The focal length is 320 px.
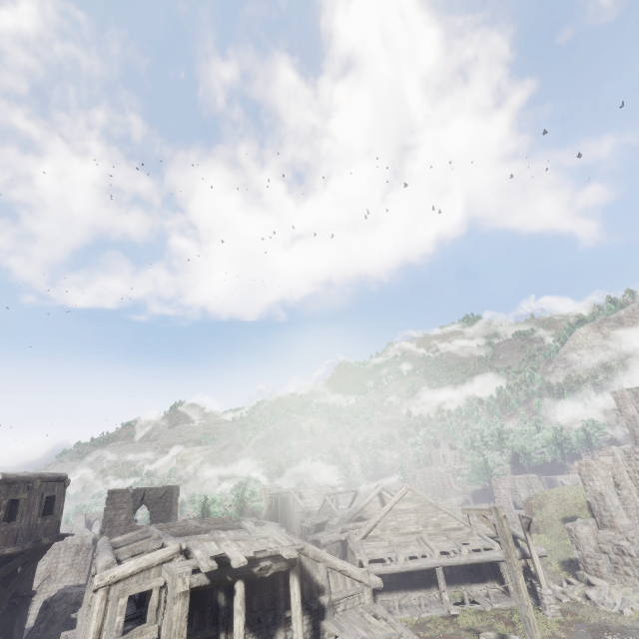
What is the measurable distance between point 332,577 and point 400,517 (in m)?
9.11

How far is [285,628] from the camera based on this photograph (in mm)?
13445

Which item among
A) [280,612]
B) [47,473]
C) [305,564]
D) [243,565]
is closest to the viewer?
[243,565]

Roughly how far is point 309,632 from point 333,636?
1097 millimetres

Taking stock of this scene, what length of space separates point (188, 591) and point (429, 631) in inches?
697

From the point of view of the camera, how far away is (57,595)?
68.4ft

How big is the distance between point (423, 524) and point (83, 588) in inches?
975

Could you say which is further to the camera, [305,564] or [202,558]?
[305,564]

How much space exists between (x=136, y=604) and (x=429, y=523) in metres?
18.2

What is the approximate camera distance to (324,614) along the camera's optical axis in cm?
1448

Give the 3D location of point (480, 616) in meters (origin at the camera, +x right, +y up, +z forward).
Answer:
(9.01, -16.60, 17.86)

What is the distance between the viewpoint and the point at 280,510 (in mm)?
51969

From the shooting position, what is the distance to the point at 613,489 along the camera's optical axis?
76.4 ft

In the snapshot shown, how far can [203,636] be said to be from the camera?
12.1 metres

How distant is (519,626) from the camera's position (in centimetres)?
1590

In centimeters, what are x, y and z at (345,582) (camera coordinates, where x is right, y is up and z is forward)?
(130, -1288, 1564)

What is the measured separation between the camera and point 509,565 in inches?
395

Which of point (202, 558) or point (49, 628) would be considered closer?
point (202, 558)

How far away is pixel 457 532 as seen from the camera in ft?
73.5

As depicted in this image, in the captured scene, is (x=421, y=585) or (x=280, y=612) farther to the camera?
(x=421, y=585)

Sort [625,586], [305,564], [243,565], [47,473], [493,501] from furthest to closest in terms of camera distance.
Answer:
[493,501] > [625,586] > [47,473] > [305,564] > [243,565]

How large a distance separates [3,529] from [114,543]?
4.52 metres

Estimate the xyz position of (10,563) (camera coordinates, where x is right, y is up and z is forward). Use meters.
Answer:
(-14.62, -11.55, 15.12)
